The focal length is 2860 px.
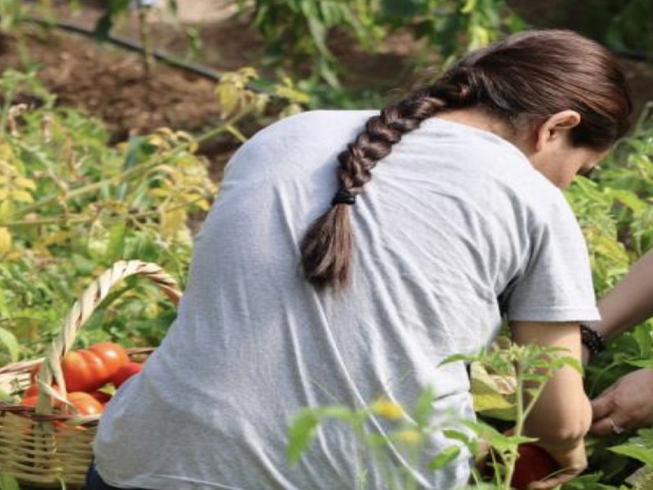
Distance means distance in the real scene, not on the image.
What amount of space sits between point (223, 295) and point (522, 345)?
1.42 ft

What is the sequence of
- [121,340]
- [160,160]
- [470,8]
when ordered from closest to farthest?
[121,340], [160,160], [470,8]

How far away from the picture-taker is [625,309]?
5.10 metres

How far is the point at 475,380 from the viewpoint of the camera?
453cm

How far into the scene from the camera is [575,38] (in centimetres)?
428

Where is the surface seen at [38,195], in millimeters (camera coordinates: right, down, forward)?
(-760, -130, 7545)

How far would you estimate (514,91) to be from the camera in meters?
4.14

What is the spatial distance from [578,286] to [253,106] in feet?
11.2

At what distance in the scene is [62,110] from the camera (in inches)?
362

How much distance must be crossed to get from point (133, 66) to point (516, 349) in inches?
343

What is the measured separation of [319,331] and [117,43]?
341 inches

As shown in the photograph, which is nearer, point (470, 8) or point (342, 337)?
point (342, 337)

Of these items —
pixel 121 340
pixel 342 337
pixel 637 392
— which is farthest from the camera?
pixel 121 340

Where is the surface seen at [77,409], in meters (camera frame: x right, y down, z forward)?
(-0.43, 0.28, 4.90)

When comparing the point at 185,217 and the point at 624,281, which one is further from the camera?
the point at 185,217

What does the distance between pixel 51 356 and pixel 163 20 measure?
9066 mm

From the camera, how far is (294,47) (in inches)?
416

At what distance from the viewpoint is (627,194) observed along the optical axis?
5838mm

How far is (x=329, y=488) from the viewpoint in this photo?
395 cm

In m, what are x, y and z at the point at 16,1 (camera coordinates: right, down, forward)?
(-1.20, -0.94, 11.03)

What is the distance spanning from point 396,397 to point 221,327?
26 centimetres

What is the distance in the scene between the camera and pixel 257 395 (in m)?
3.89
